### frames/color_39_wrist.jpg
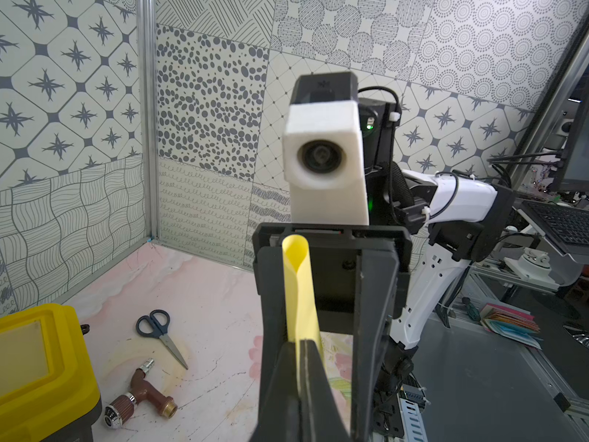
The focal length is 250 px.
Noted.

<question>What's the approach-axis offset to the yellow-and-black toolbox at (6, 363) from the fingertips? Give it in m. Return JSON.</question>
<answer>{"value_m": 0.128}</answer>
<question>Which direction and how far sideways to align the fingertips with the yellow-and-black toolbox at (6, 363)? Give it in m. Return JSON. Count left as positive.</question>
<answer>{"left_m": 0.350}</answer>
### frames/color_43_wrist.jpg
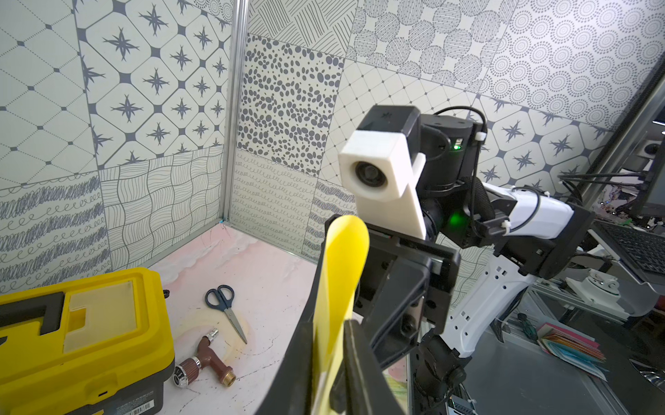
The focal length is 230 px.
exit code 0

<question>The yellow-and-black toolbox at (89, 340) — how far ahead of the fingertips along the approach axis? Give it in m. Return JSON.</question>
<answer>{"value_m": 0.126}</answer>
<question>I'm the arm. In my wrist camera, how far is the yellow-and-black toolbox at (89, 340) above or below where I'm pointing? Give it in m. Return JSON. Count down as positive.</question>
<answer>{"down_m": 0.191}</answer>
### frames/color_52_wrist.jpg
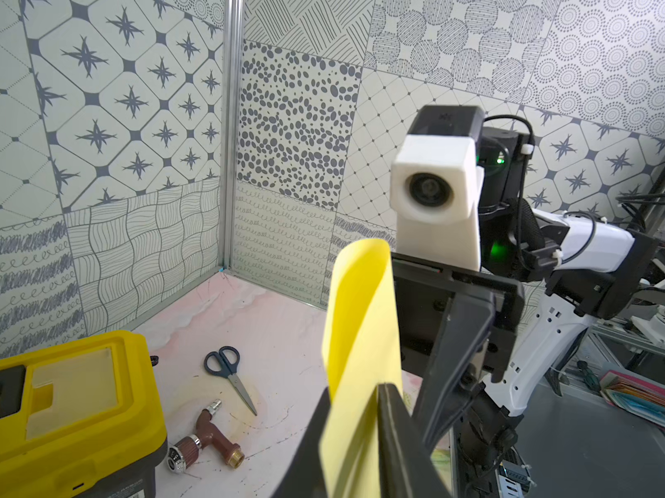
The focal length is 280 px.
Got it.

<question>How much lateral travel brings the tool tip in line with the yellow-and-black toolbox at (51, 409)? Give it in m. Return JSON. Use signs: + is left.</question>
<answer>{"left_m": 0.326}</answer>
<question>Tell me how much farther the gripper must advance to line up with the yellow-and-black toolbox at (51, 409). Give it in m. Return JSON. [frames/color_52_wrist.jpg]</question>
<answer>{"value_m": 0.128}</answer>
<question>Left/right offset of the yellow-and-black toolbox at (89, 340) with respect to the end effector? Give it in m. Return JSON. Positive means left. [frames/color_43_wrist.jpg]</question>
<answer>{"left_m": 0.300}</answer>
